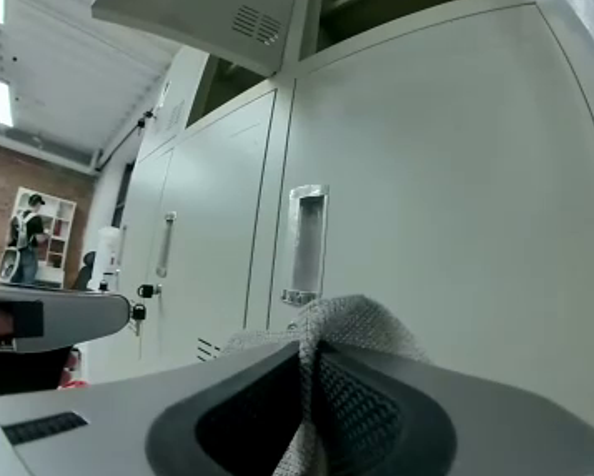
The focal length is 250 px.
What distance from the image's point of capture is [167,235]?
0.402m

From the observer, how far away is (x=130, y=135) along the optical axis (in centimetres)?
299.9

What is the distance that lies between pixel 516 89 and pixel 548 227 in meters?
0.101

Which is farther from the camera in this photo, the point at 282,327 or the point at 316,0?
the point at 316,0

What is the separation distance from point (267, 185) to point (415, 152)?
15.3 centimetres

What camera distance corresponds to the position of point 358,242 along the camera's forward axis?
18.6 cm

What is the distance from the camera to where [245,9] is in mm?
273

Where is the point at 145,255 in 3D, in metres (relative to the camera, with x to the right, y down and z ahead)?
(-0.293, 0.037, 0.455)

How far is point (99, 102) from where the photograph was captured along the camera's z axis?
2496 millimetres

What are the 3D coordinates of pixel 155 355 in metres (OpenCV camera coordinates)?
(-0.229, 0.191, 0.367)

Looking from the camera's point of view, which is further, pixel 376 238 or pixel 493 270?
pixel 376 238

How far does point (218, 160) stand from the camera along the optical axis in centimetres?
33.8

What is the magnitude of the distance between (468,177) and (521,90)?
0.257 feet

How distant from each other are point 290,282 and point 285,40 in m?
0.333

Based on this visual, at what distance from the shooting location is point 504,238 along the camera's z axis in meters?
0.123

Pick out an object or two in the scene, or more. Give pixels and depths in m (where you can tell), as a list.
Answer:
- grey woven cloth [345,325]
- handle [305,243]: 0.218 m

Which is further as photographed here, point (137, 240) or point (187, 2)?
point (137, 240)

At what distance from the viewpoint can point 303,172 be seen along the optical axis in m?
0.233
